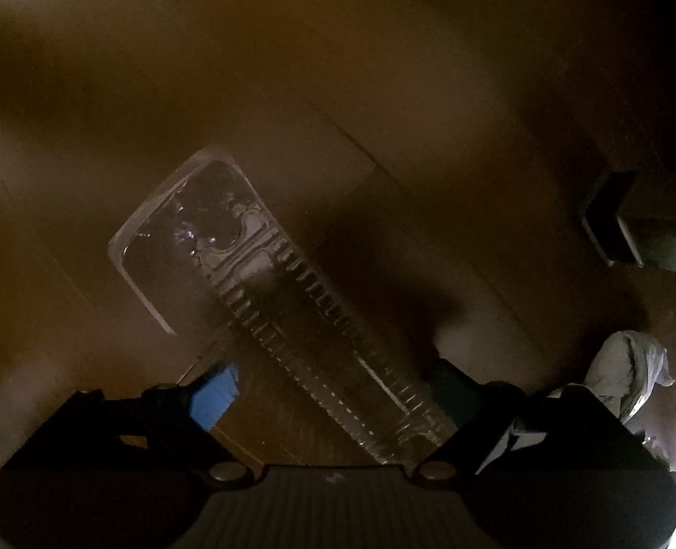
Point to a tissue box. Not visible.
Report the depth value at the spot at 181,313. 15.2 cm.
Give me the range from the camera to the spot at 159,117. 13.8 cm.
